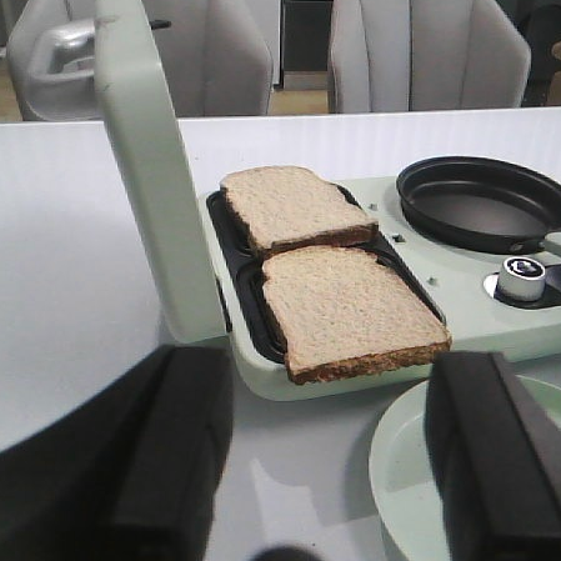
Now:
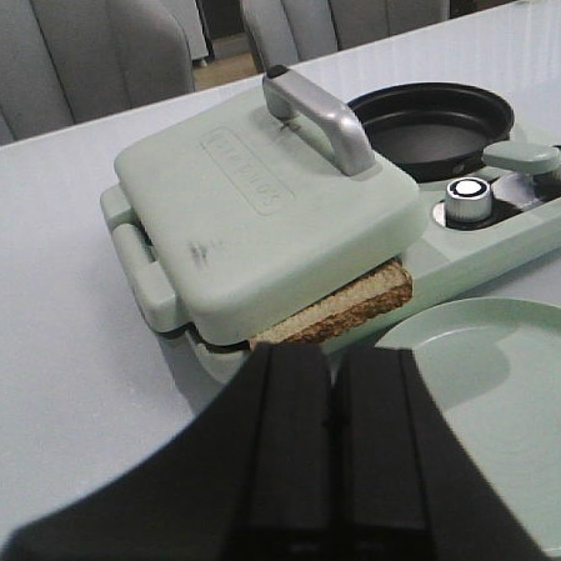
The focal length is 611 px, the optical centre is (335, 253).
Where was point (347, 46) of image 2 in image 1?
[421, 109]
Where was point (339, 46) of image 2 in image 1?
[410, 106]
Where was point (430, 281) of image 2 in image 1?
[470, 346]
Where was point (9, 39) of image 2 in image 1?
hidden
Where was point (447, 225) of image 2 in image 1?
[497, 297]
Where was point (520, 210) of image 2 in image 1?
out of view
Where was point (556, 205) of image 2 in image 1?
out of view
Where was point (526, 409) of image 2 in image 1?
hidden
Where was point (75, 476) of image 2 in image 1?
hidden
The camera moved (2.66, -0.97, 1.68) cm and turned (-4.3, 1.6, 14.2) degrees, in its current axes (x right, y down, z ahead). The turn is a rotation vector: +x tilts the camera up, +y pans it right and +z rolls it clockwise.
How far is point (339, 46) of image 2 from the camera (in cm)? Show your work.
Same point in image 1: (410, 106)
Lens distortion: small
Without the rotation = (410, 106) rotated by (4.3, -1.6, -14.2) degrees = (350, 45)
Parallax in x = 350 - 339 = 11 px
Pixels from centre = 350 - 335 = 15 px
Depth = (focal length * move right - pixels from centre * move ahead) / parallax = (611 * 2.66 - 15 * 1.68) / 11 = (1625.26 - 25.2) / 11 = 1600.06 / 11 = 145.5 cm
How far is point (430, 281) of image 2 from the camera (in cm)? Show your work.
Same point in image 1: (470, 346)
Lens distortion: small
Without the rotation = (470, 346) rotated by (4.3, -1.6, -14.2) degrees = (464, 266)
Parallax in x = 464 - 430 = 34 px
Pixels from centre = 464 - 335 = 129 px
Depth = (focal length * move right - pixels from centre * move ahead) / parallax = (611 * 2.66 - 129 * 1.68) / 34 = (1625.26 - 216.72) / 34 = 1408.54 / 34 = 41.4 cm
